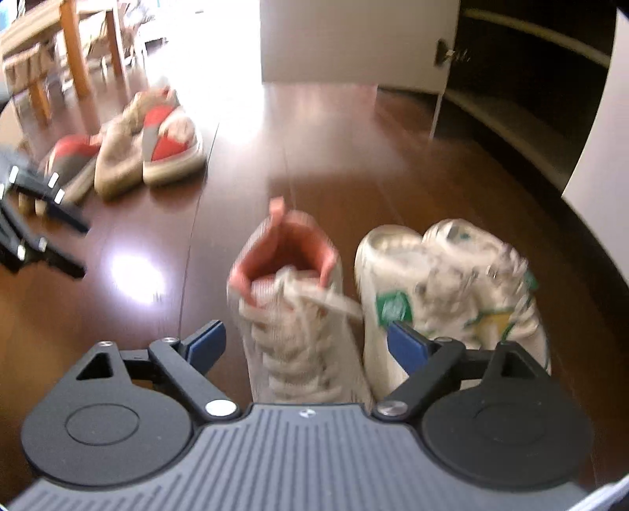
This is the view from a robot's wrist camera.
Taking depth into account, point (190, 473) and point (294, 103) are 76 centimetres apart.
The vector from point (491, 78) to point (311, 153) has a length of 49 centimetres.
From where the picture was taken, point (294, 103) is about 66 centimetres away.
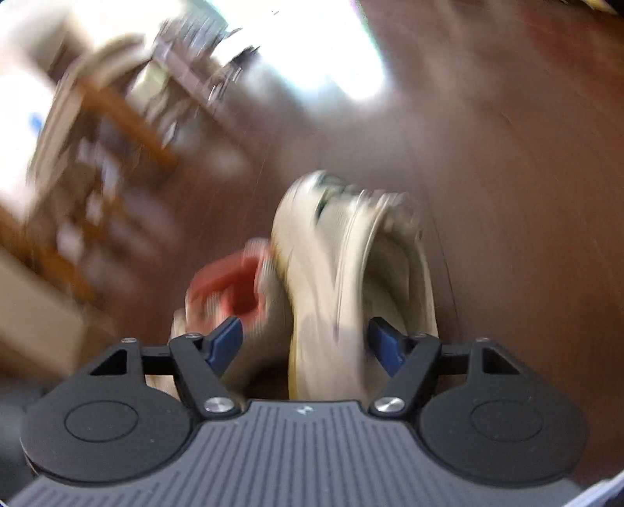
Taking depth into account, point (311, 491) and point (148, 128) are 125 centimetres apart.
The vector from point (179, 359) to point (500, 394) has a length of 9 centimetres.
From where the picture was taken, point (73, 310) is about 50 centimetres away.
